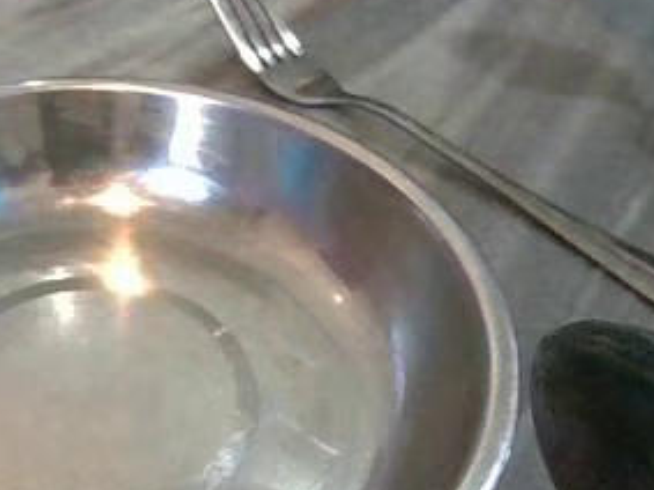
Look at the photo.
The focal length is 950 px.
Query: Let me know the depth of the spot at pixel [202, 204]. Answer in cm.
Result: 23.5 cm.
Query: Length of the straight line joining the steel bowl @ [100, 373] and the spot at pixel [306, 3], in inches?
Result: 8.0 in.
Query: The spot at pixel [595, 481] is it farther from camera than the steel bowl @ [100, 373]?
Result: No.
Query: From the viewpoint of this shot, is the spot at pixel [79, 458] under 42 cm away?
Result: Yes.
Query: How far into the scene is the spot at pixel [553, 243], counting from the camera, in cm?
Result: 26.5 cm.
